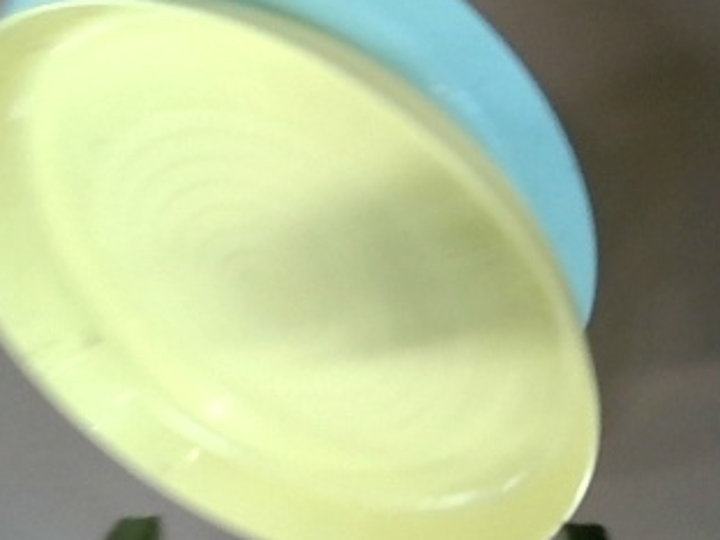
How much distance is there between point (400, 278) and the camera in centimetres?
22.6

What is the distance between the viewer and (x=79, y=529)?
1.527ft

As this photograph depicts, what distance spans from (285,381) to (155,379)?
0.162 feet

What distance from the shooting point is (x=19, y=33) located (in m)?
0.221

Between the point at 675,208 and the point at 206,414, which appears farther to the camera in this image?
the point at 206,414

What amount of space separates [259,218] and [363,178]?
37 millimetres

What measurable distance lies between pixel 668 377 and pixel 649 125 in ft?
0.247

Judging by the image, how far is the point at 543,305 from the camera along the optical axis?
0.207 meters

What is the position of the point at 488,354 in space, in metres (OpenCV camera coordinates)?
(0.033, 0.021, 0.227)

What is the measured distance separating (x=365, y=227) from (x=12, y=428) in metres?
0.273

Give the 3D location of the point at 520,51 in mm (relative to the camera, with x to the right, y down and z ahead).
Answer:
(35, -48, 193)

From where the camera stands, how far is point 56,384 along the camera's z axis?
0.289 m

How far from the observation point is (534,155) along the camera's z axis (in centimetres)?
20.3

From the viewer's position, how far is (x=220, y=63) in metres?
0.208

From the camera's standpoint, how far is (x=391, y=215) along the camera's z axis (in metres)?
0.214

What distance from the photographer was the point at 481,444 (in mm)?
248

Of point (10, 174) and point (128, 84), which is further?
point (10, 174)

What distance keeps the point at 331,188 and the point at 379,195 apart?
1.3 cm

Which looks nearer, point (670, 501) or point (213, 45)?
point (213, 45)

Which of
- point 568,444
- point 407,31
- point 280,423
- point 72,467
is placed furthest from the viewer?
point 72,467

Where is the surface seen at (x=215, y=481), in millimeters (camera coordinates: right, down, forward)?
(-47, 69, 298)

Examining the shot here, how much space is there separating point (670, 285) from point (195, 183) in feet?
0.407

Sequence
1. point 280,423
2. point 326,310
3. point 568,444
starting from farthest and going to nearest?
point 280,423
point 326,310
point 568,444
